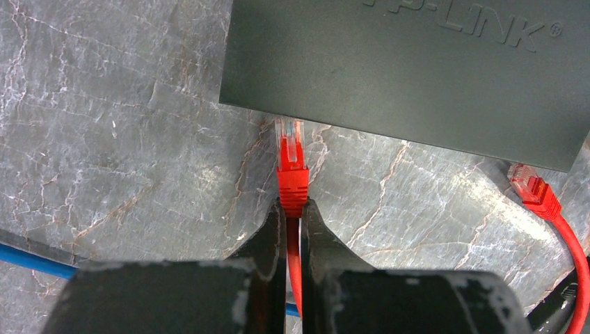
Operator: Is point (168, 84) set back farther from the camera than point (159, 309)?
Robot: yes
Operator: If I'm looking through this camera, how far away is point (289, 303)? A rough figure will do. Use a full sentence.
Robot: Point (289, 303) sits 0.07 m from the camera.
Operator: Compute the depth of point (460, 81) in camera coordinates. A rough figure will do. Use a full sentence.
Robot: The depth at point (460, 81) is 0.12 m.
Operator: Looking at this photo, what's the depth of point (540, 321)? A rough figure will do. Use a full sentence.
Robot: The camera is separated from point (540, 321) by 0.20 m.
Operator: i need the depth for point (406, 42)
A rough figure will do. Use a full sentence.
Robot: The distance from the camera to point (406, 42) is 0.12 m.
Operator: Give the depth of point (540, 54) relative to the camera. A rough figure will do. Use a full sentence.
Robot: Point (540, 54) sits 0.12 m from the camera.
